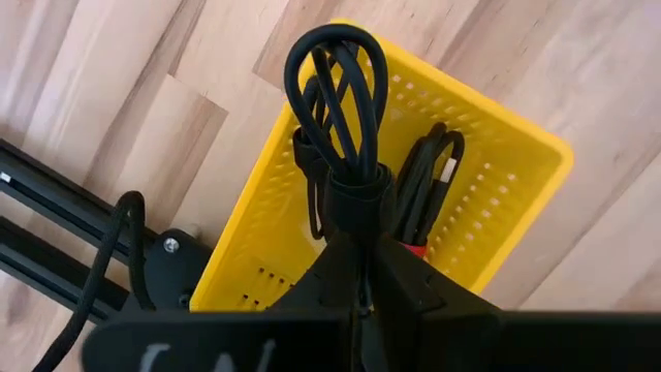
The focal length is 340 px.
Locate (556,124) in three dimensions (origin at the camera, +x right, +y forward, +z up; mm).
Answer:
(137, 204, 40)

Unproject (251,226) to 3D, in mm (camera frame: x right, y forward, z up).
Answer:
(-42, 170, -19)

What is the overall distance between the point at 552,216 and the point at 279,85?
19.6 cm

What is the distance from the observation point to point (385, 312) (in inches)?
3.19

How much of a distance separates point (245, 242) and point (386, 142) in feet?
0.333

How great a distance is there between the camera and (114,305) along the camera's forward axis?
0.239 m

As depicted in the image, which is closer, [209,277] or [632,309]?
[209,277]

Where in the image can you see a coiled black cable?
(339, 98)

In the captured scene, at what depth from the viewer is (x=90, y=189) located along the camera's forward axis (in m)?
0.237

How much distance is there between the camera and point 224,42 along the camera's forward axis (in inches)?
8.16

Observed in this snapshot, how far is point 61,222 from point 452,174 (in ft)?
0.839

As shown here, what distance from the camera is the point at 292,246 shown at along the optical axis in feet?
0.700

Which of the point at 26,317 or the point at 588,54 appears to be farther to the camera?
the point at 26,317

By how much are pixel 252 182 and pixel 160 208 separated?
0.123 metres

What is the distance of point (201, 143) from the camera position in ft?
0.732

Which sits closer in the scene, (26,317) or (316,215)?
(316,215)

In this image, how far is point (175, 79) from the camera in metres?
0.215

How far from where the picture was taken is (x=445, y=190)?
17.3cm
